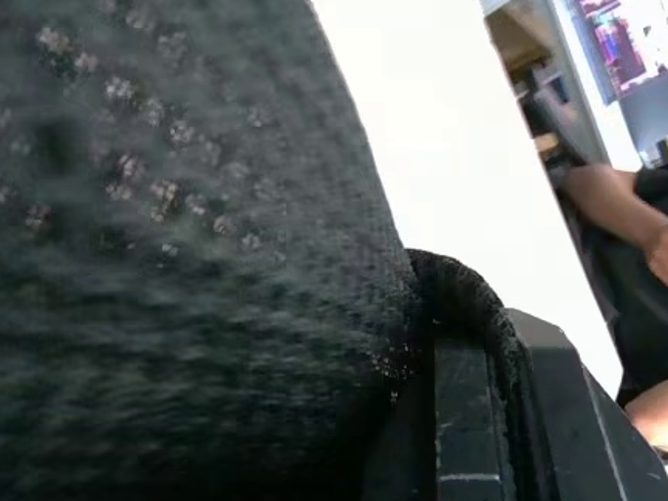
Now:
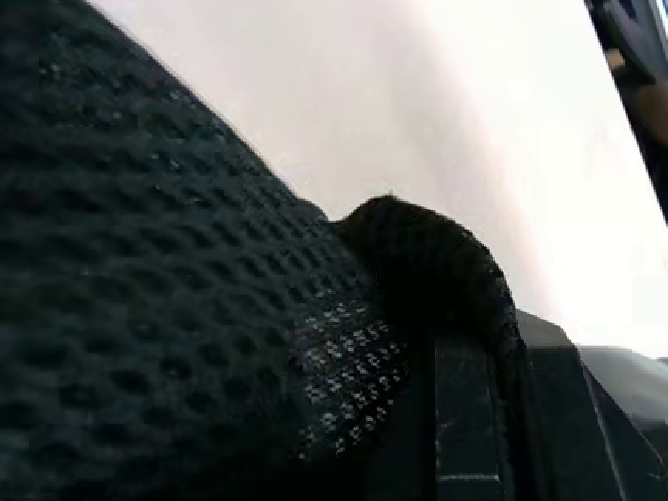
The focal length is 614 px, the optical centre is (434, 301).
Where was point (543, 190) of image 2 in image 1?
hidden
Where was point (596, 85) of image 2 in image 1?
[523, 172]
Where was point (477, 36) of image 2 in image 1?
[398, 130]
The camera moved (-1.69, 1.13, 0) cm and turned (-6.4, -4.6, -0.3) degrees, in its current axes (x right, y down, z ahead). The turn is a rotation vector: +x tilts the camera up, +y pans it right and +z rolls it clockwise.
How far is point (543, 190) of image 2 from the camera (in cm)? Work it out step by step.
Match in image 1: hidden, so can't triangulate
Depth ≈ 38.3 cm
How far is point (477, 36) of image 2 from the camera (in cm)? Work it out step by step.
Match in image 1: (398, 130)
Lens distortion: small
Corrected for the turn = (398, 130) rotated by (6.4, 4.6, 0.3) degrees = (448, 54)
Shift in x = 448 - 477 = -29 px
Pixels from centre = 448 - 434 = 14 px
Depth = (focal length * move right - pixels from centre * move ahead) / shift = (614 * (-1.69) - 14 * 0) / (-29) = (-1037.66 - 0) / (-29) = -1037.66 / (-29) = 35.8 cm
